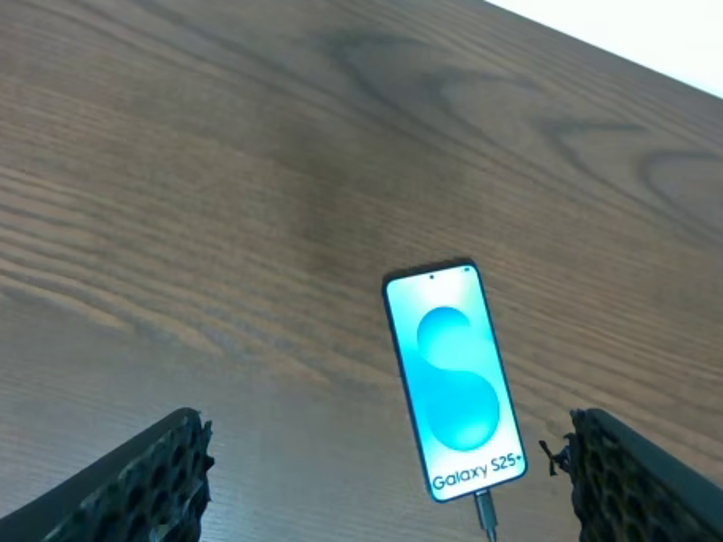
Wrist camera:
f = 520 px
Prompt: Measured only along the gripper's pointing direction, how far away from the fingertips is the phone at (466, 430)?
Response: Around 19.9 centimeters to go.

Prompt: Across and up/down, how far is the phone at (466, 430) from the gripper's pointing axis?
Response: It's 5.8 centimeters to the right and 19.5 centimeters down.

